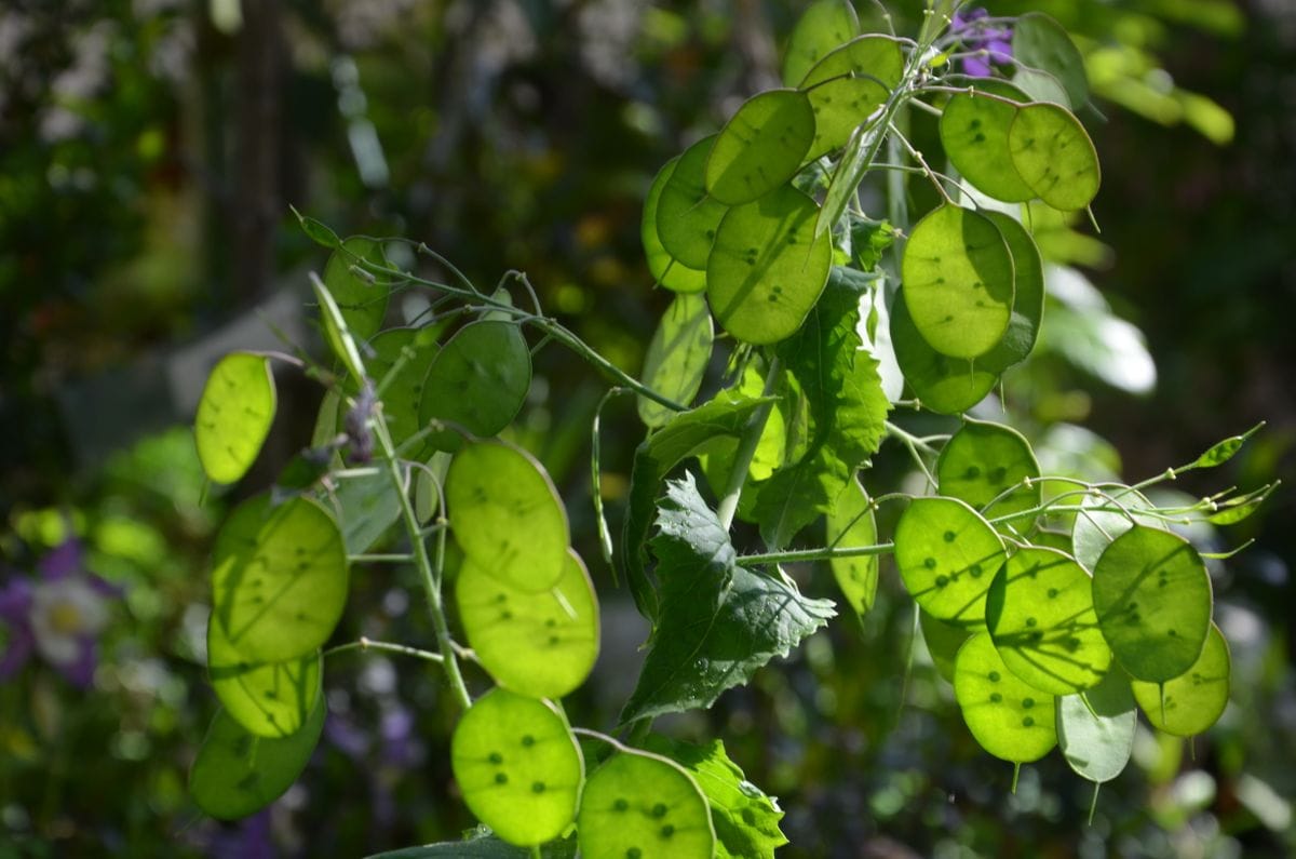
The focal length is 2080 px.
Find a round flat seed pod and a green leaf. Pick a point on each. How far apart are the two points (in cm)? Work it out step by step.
Round flat seed pod: pixel (278, 579), depth ~ 48.2 cm
Green leaf: pixel (712, 613), depth ~ 59.5 cm
Difference in the image plane ~ 10.6 cm
Depth difference = 59.5 - 48.2 = 11.3 cm
Total distance = sqrt(difference in the image plane**2 + depth difference**2) = sqrt(10.6**2 + 11.3**2) = 15.5 cm
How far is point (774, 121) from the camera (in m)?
0.558
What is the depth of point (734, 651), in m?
0.596
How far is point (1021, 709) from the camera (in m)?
0.584
